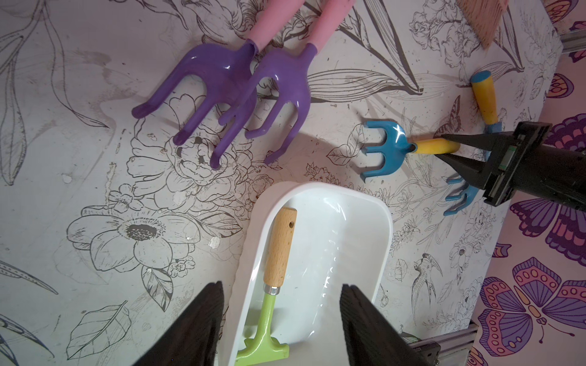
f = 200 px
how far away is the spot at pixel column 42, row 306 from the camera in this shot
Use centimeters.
16.7 centimeters

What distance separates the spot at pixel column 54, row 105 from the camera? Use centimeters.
15.0 centimeters

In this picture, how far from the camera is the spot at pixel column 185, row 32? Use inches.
6.9 inches

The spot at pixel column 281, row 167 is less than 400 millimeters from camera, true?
Yes

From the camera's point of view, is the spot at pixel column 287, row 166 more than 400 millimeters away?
No

